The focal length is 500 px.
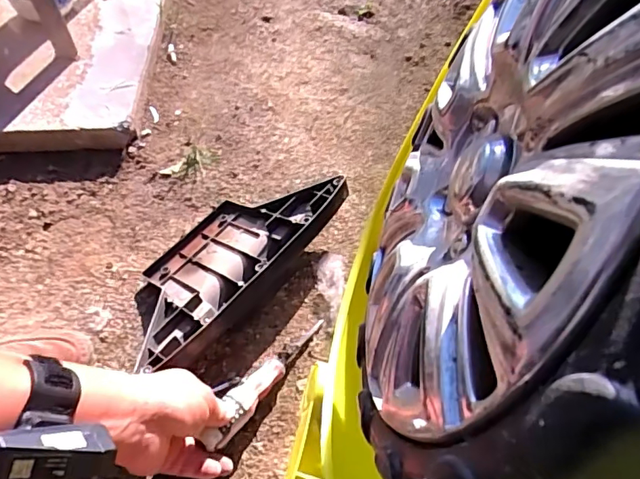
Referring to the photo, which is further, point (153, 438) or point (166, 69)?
point (166, 69)

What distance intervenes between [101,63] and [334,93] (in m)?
0.38

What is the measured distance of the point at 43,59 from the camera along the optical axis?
2.739 ft

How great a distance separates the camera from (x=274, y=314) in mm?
617

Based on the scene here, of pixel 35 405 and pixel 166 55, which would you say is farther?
pixel 166 55

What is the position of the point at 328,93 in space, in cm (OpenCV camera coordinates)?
(1.3, -23.8, 82.2)

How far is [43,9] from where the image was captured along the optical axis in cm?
79.2

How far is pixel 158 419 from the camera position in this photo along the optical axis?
404 mm

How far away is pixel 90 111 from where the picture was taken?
761 millimetres

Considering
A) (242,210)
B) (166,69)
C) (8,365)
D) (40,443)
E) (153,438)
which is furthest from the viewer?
(166,69)

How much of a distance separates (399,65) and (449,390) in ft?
2.64

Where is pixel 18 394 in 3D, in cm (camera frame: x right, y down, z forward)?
(-19.2, 9.9, 32.2)

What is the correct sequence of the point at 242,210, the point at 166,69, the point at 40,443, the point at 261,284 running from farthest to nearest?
the point at 166,69 → the point at 242,210 → the point at 261,284 → the point at 40,443

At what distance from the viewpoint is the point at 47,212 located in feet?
2.33

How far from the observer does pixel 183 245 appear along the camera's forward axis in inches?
26.19

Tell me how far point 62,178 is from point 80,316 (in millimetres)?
241

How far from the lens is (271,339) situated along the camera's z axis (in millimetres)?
596

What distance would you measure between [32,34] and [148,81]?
0.838 ft

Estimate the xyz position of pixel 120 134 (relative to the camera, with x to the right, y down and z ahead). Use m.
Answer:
(-0.296, -0.155, 0.749)

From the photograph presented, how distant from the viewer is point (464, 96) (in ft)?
0.52

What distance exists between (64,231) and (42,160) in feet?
0.48

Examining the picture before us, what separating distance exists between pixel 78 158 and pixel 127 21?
300mm

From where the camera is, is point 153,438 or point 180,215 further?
point 180,215
